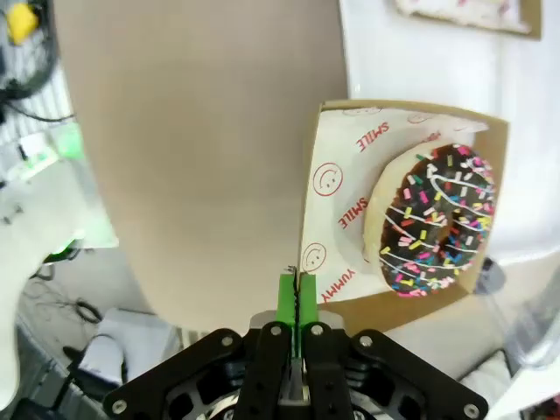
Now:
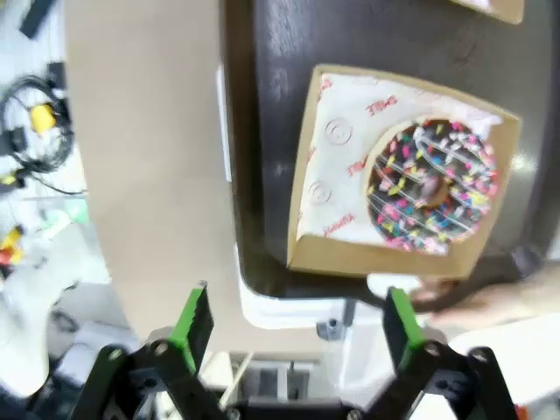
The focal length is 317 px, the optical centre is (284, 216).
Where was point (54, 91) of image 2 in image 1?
out of view
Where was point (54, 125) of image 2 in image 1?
[36, 27]
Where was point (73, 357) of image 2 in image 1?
[95, 351]
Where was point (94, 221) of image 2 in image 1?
[77, 122]
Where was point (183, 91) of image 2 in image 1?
out of view
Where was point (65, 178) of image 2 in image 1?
[51, 101]
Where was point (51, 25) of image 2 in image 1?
out of view
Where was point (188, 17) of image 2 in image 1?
out of view
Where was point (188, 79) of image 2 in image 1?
out of view
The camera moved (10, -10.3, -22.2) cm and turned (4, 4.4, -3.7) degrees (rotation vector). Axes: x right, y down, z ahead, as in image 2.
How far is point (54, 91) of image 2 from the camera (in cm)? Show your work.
Same point in image 1: out of view, so can't triangulate
Estimated depth ≈ 49.5 cm
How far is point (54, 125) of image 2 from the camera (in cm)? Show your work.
Same point in image 1: (36, 27)
Lens distortion: too large to triangulate
Estimated depth ≈ 53.0 cm
